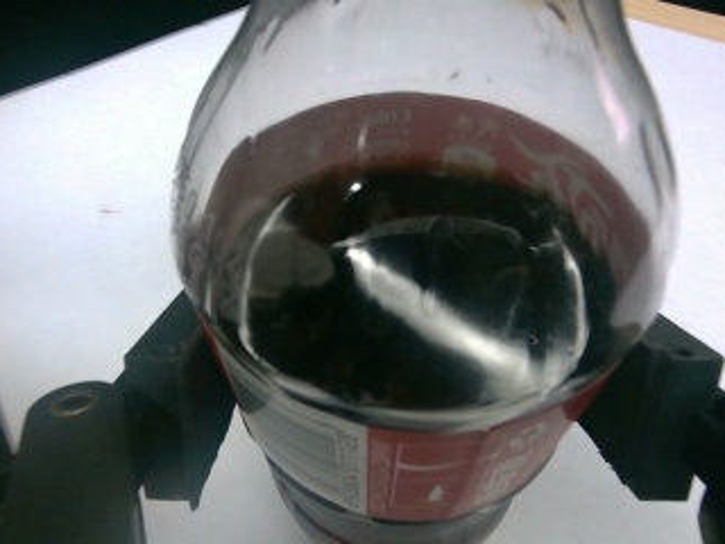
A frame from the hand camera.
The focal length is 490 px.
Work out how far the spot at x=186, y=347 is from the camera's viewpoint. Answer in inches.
~2.8 inches

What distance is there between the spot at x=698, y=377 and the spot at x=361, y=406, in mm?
~50 millimeters

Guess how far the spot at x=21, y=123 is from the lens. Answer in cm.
~35.3 centimeters

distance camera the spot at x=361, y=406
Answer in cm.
~5.7 centimeters

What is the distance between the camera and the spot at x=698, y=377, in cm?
~7.1 centimeters

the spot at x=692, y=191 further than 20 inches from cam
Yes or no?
No

